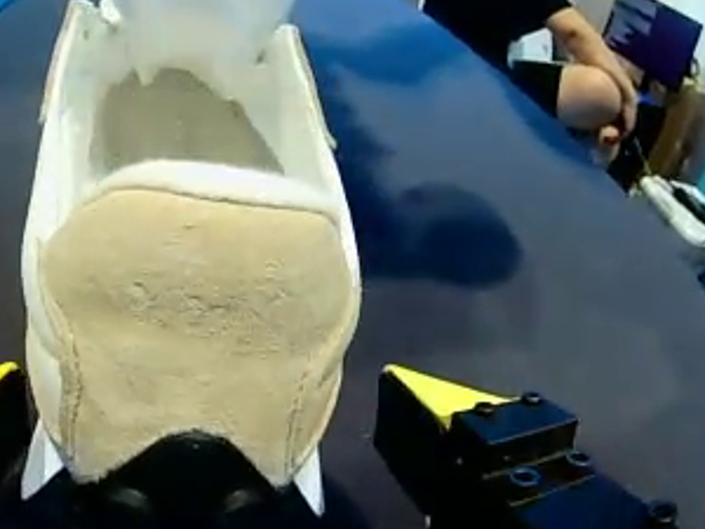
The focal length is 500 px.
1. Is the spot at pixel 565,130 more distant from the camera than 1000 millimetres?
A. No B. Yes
A
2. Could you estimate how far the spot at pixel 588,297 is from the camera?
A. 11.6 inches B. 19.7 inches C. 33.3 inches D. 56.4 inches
A
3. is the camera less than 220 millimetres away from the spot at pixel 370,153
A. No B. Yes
A
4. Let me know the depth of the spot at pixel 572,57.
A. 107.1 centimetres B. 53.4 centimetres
A
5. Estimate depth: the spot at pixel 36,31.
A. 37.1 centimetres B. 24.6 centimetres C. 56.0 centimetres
A
